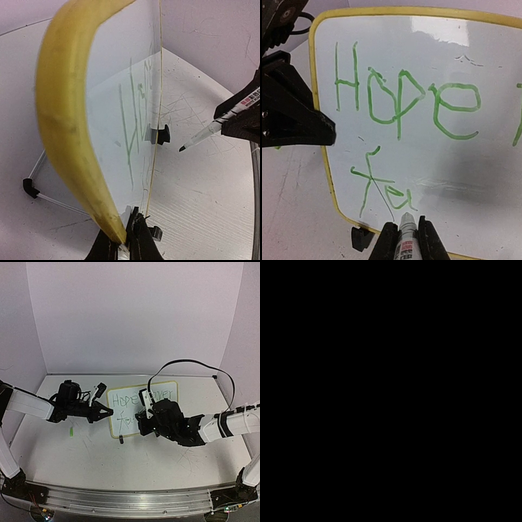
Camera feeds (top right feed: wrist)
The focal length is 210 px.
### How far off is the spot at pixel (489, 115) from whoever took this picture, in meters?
Roughly 0.123 meters from the viewpoint.

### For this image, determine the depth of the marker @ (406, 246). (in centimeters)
7.1 centimeters from the camera.

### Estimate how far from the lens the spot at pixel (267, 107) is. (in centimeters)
15.6 centimeters from the camera.

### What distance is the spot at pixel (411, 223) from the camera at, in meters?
About 0.101 meters from the camera.

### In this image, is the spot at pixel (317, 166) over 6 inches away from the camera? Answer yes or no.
yes

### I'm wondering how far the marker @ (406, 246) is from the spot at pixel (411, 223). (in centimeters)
Somewhere around 3.1 centimeters.

